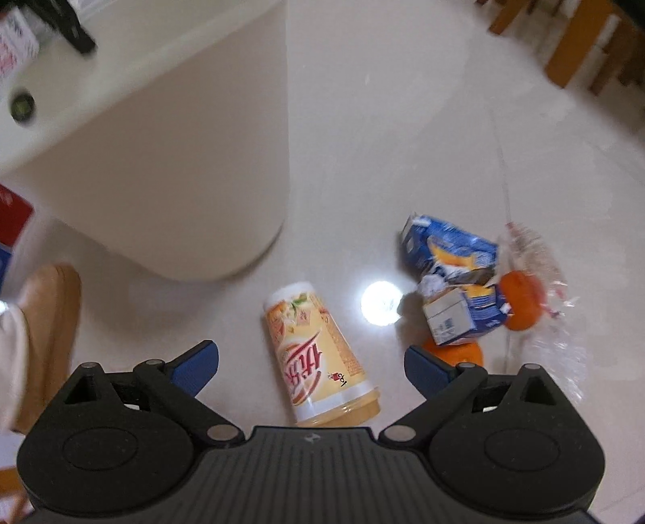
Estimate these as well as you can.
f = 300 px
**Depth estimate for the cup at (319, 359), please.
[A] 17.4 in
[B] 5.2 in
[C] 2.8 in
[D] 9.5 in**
D

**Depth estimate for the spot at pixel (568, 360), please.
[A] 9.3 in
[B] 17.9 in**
A

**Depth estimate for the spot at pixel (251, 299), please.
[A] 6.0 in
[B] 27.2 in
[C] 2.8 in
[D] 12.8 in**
D

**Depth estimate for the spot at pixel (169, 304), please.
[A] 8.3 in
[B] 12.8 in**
B

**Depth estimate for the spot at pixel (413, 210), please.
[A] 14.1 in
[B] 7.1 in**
A

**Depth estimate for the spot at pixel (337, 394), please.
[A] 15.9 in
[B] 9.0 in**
B

